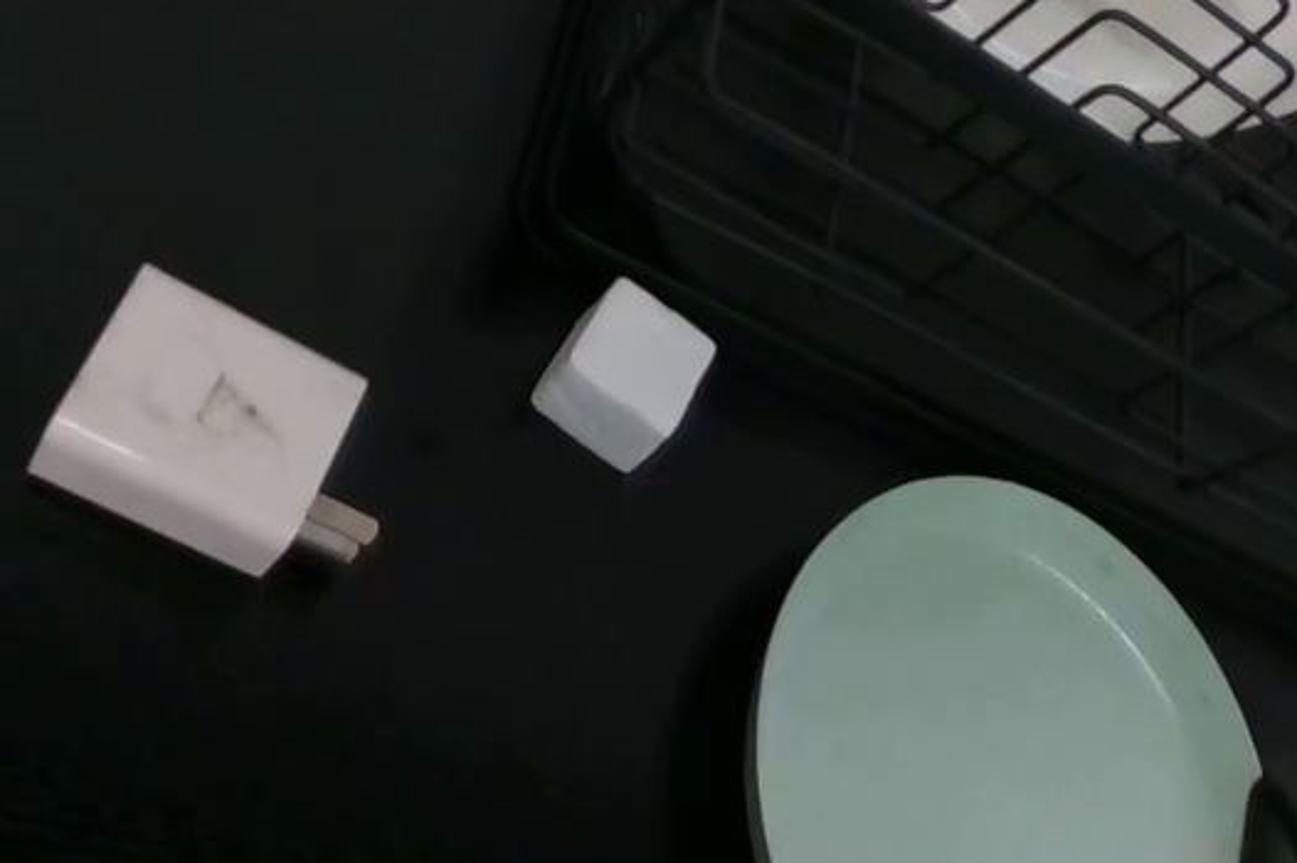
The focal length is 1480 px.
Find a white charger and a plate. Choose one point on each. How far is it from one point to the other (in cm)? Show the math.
White charger: pixel (200, 425), depth ≈ 32.3 cm
Plate: pixel (1004, 770), depth ≈ 44.5 cm
Difference in the image plane ≈ 21.5 cm
Depth difference = 44.5 - 32.3 = 12.2 cm
Total distance = √(difference in the image plane² + depth difference²) = √(21.5² + 12.2²) = 24.7 cm
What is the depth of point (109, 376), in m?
0.317
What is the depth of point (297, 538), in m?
0.347
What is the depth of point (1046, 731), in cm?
46.0
